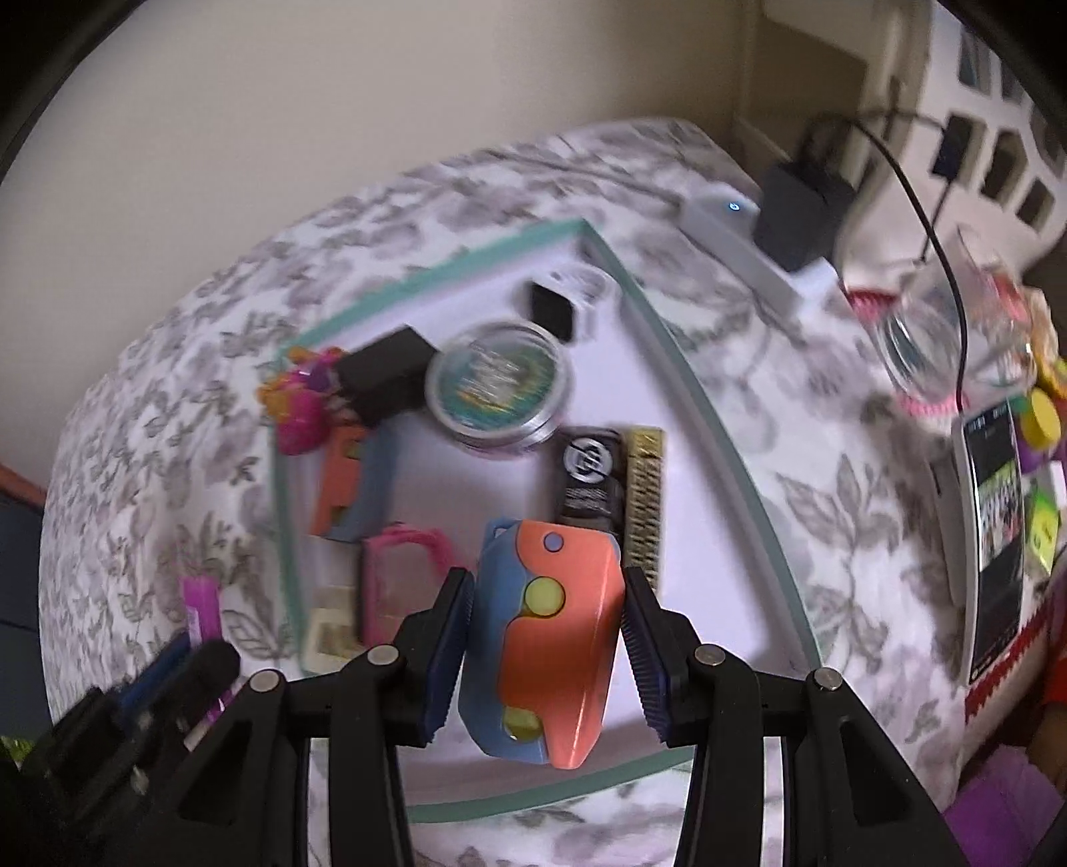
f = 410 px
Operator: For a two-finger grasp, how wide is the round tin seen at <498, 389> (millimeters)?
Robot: about 70 mm
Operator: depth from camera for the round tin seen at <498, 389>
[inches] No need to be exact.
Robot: about 8 in
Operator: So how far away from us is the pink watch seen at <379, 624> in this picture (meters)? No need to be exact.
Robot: about 0.15 m
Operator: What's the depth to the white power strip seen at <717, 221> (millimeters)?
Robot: about 220 mm
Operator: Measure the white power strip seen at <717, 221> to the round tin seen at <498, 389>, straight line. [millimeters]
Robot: about 190 mm
